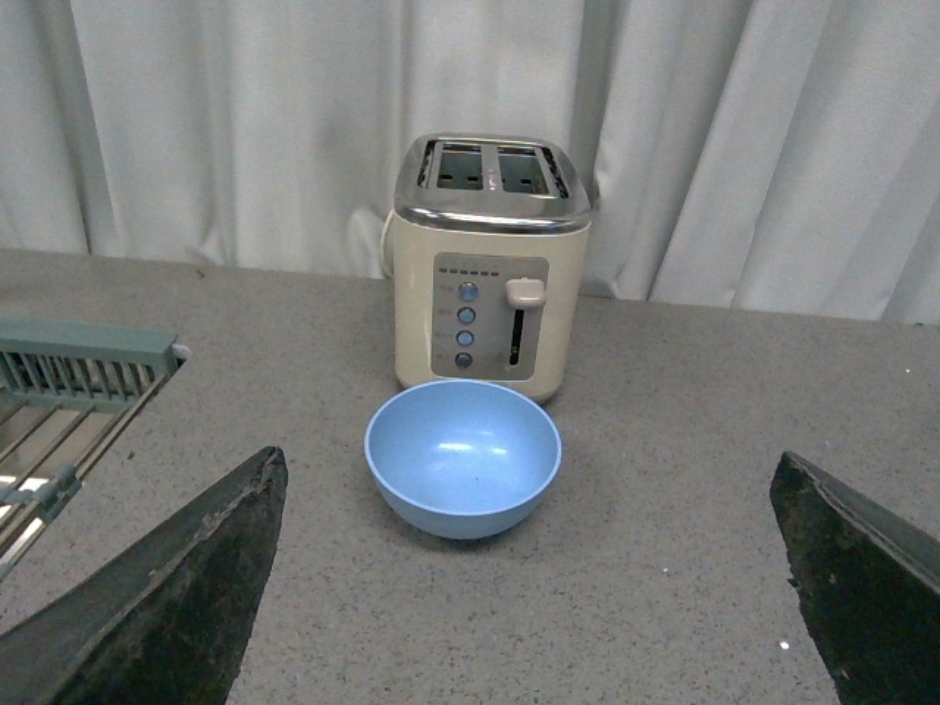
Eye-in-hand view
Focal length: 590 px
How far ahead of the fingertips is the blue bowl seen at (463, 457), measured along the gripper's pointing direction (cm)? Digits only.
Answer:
28.3
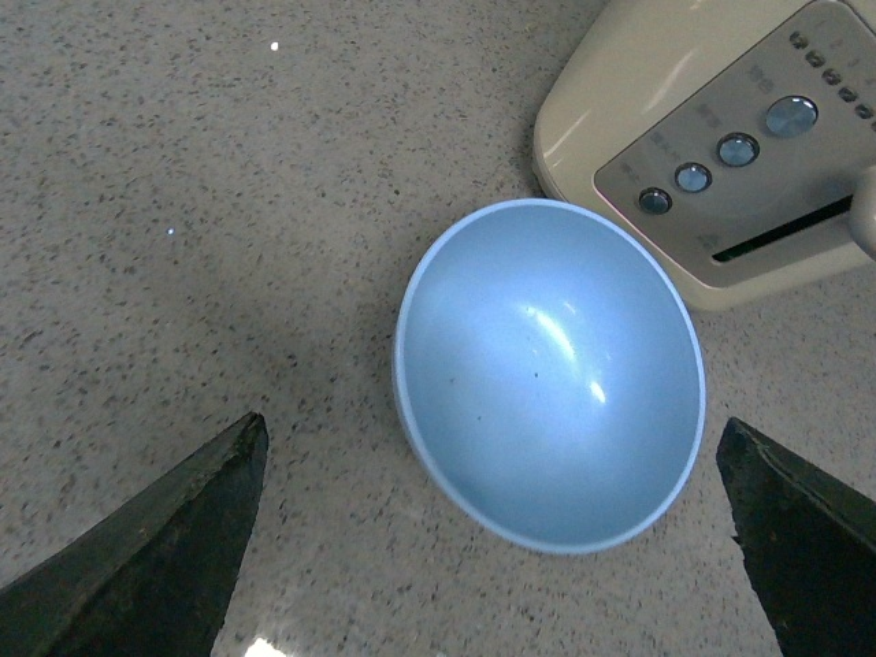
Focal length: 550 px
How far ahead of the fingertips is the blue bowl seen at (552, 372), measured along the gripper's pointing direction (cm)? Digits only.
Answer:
14.0
